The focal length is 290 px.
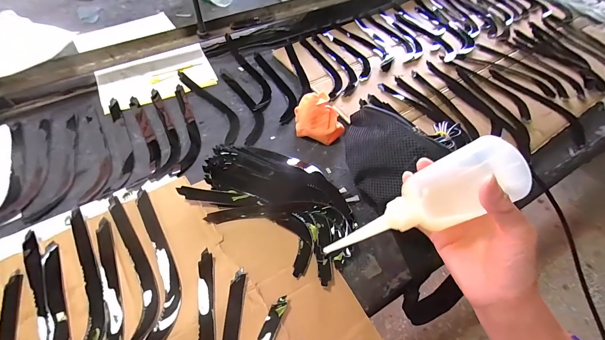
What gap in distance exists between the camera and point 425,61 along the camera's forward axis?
630mm

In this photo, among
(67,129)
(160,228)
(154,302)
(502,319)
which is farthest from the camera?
(67,129)

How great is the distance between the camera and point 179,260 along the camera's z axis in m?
0.380

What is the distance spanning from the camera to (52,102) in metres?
0.553

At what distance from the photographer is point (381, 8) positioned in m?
0.776

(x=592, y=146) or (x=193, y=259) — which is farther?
(x=592, y=146)

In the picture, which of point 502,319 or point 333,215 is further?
point 333,215

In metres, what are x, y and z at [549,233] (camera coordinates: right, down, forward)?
(1.119, 0.288, 1.322)

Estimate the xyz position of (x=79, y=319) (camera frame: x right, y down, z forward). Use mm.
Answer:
(-259, 174, 339)

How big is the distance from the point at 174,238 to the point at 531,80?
75.9 centimetres

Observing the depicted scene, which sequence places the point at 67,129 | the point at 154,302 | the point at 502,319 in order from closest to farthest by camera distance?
the point at 502,319 < the point at 154,302 < the point at 67,129

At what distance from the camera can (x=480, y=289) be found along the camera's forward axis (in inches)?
10.17

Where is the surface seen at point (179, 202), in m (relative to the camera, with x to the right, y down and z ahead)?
(-0.179, 0.047, 0.424)

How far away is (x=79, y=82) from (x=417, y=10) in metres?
0.820

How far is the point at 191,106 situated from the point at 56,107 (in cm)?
25.1

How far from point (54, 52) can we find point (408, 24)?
0.793m

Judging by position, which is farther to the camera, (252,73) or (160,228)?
(252,73)

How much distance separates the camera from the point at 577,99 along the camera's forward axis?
1.982ft

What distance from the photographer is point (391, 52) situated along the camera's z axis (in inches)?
25.95

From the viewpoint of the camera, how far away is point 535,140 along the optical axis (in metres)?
0.528

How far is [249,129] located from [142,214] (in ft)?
0.714

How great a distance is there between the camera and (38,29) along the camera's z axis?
0.608 m

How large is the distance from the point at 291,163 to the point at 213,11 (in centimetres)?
59.0
